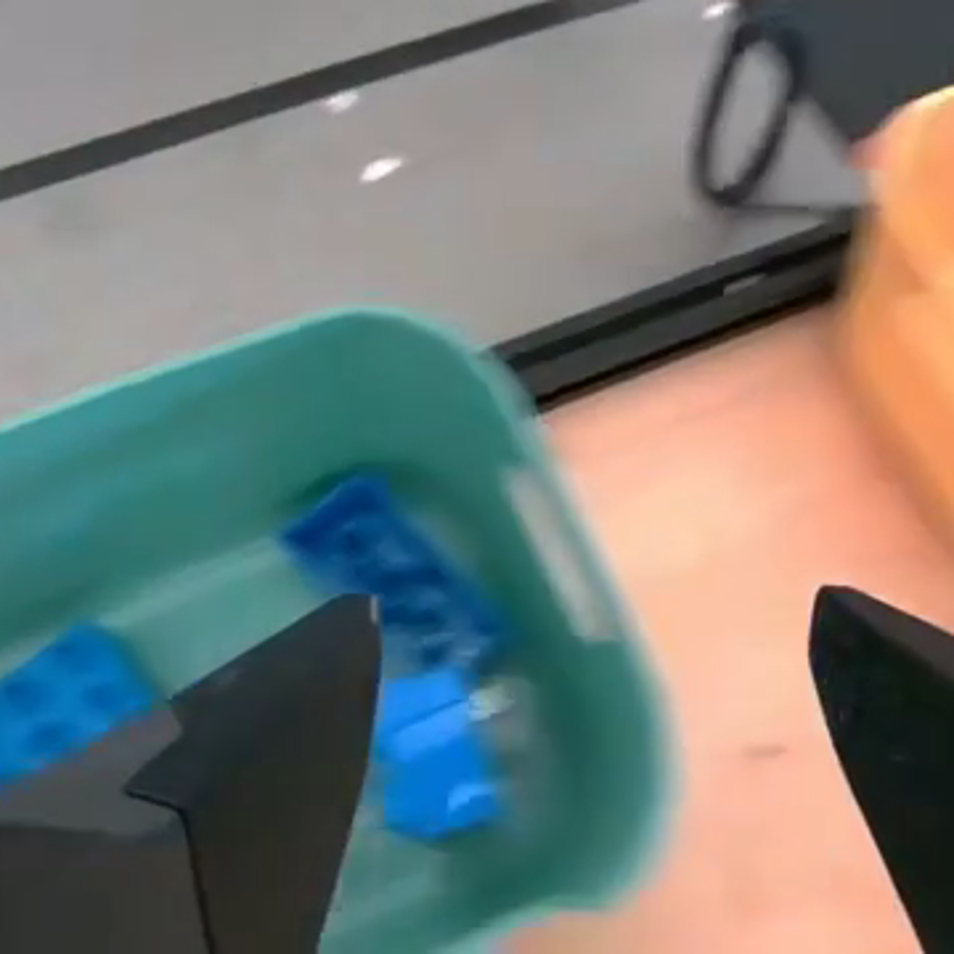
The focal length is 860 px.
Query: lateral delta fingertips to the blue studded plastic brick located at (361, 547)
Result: Approximately 0.056 metres left.
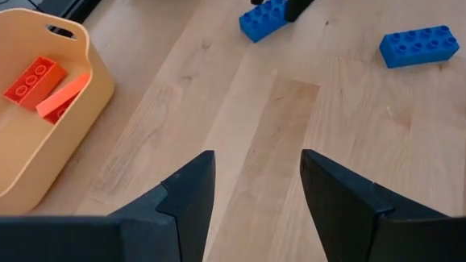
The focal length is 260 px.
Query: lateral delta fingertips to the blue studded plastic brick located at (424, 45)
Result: Approximately 0.184 metres right.
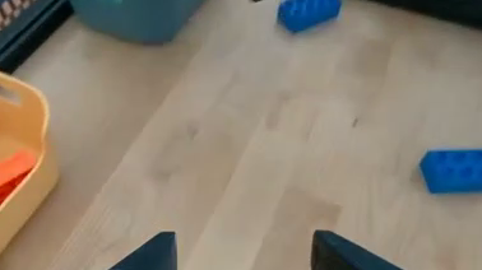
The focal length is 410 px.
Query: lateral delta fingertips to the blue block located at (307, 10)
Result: Approximately 0.096 metres right.
